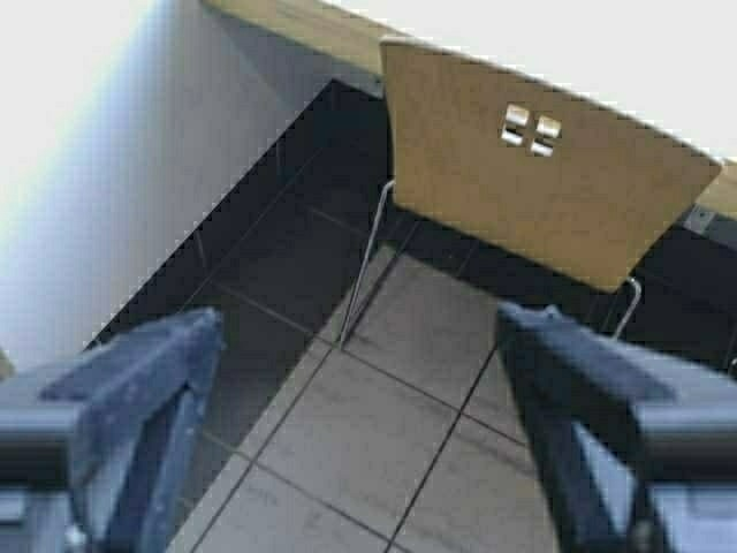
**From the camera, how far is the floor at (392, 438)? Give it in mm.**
about 1365 mm

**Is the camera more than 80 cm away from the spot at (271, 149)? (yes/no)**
yes

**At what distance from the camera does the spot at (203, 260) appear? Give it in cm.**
about 146.1 cm

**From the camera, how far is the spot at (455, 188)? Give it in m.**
about 1.024 m

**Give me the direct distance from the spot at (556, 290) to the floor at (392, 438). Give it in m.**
about 0.479 m

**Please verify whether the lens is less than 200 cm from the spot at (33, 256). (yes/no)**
yes

